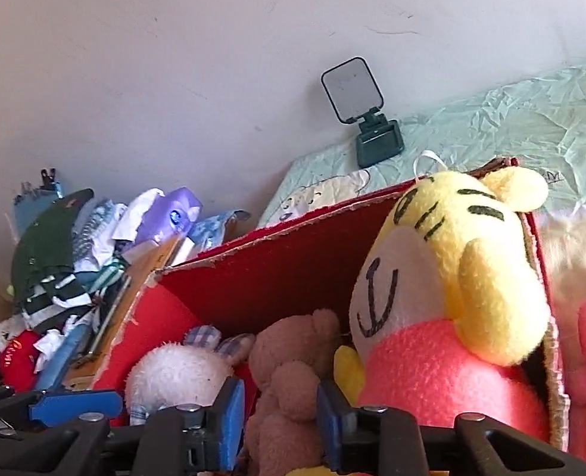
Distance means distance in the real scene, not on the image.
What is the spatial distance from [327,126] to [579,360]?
548mm

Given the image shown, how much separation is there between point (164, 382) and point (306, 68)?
520mm

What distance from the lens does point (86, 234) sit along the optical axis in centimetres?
75.7

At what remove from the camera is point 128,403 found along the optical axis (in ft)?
0.93

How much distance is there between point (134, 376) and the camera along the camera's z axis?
0.928ft

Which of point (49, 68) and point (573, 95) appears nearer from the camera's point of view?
point (573, 95)

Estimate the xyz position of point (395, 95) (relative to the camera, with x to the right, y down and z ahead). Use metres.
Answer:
(0.151, -0.214, 0.628)

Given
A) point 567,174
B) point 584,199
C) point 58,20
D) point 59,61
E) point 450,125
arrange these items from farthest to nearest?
point 59,61, point 58,20, point 450,125, point 567,174, point 584,199

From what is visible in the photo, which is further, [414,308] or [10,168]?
[10,168]

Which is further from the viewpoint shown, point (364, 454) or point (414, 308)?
point (414, 308)

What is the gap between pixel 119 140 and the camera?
0.84 m

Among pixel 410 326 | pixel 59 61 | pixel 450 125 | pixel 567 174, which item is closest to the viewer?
pixel 410 326

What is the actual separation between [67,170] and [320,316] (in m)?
0.87

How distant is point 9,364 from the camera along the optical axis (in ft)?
2.45

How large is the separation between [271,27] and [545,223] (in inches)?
18.47

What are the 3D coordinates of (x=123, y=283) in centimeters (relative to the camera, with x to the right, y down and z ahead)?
(-27.0, 6.9, 67.2)

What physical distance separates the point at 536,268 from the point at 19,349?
92.8 cm

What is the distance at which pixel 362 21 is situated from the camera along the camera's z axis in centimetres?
56.6

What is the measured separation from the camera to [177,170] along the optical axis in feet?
2.79

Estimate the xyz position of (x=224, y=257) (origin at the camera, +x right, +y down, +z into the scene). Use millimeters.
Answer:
(-51, 14, 332)

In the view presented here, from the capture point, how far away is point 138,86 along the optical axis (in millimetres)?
740

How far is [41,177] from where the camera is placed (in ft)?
3.22

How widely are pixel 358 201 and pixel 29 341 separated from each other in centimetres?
80.3
